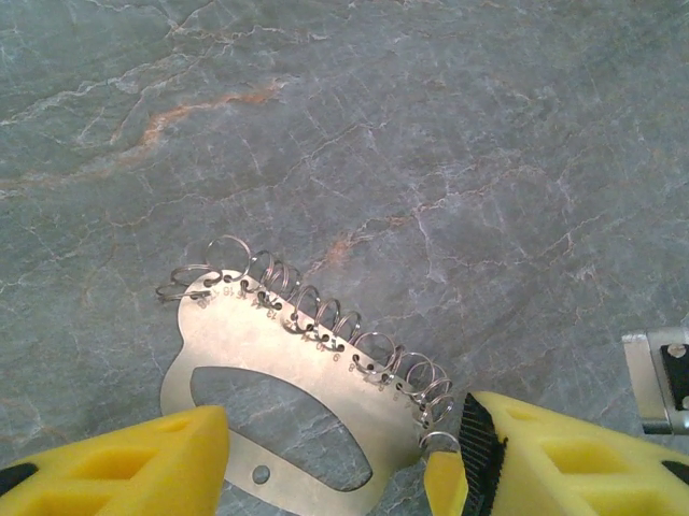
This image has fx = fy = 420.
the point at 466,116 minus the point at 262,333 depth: 9.9 centimeters
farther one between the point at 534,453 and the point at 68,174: The point at 68,174
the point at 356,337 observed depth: 23.0 centimeters
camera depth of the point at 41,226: 18.2 centimeters
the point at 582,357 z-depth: 29.8 centimeters
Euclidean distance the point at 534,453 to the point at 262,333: 16.0 centimeters
